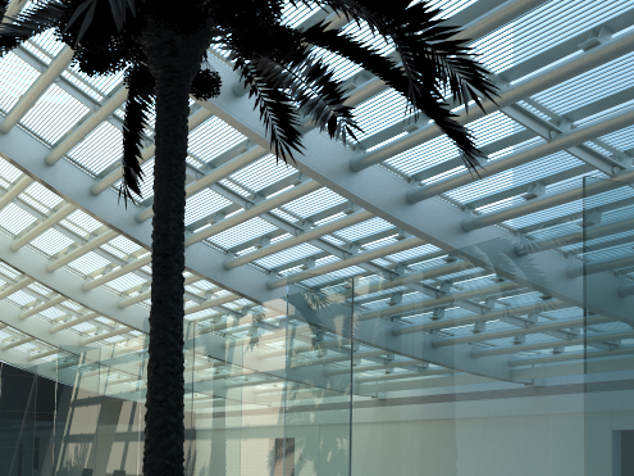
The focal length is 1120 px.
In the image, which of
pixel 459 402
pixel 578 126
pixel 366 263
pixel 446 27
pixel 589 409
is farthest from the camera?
pixel 366 263

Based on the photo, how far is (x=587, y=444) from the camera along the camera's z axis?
16.3 ft

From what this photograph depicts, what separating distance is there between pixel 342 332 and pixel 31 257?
18.8 m

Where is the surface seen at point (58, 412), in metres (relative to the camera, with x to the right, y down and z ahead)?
(-2.93, 1.97, 12.35)

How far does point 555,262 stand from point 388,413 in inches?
68.8

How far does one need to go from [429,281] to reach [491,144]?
24.8 ft

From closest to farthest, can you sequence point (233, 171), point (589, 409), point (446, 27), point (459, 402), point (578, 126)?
point (589, 409), point (459, 402), point (446, 27), point (578, 126), point (233, 171)

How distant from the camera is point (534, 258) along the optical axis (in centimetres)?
620

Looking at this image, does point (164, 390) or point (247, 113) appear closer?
point (164, 390)

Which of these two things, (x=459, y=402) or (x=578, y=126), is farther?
(x=578, y=126)

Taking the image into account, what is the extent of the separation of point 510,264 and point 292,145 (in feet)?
13.8

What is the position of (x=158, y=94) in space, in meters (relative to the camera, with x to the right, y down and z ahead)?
(-1.14, -1.02, 8.06)

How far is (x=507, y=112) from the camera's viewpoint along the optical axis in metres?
12.9

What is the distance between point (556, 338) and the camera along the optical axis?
597 centimetres

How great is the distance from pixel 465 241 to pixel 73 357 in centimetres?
608

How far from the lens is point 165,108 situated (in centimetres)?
799

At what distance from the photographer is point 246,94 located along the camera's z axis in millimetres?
14708

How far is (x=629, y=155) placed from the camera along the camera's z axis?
44.7 feet

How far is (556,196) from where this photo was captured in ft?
47.1

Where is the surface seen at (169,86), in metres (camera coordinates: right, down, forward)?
(-1.05, -1.07, 8.00)

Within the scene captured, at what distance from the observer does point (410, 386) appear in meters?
7.08

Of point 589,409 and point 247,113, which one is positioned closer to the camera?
point 589,409

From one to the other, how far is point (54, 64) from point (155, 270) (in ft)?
30.3
